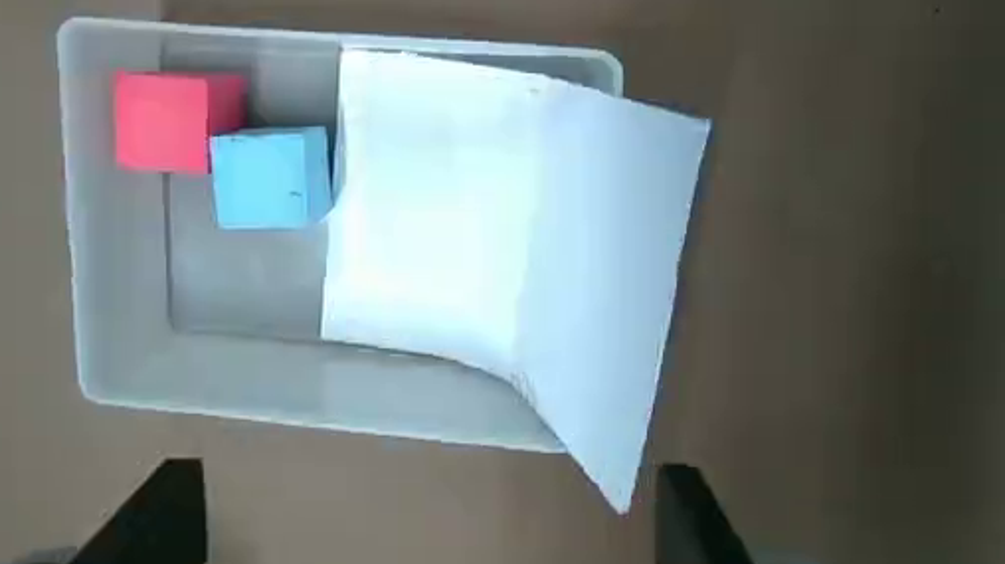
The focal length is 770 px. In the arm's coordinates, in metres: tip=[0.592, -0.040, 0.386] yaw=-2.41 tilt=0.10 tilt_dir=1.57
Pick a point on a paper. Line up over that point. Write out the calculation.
Paper: pixel (509, 218)
Going straight down, the gripper lands at: (512, 184)
Offset right in the image ≈ -0.002 m
Offset up in the image ≈ -0.025 m
Image right, in the arm's axes = (cos(yaw), sin(yaw)) = (cos(-2.41), sin(-2.41)) = (-0.744, -0.668)
Image up, in the arm's axes = (-sin(yaw), cos(yaw)) = (0.668, -0.744)
Move = offset right × image right + offset up × image up = -0.002 × (-0.744, -0.668) + (-0.025) × (0.668, -0.744) = (-0.015, 0.020) m
Goal = tip + move = (0.592, -0.040) + (-0.015, 0.020) = (0.577, -0.020) m
Distance to move = √((-0.015)² + 0.020²) = 0.025 m
Lined up already (within 0.02 m)? 0.025 ≥ 0.02, so no
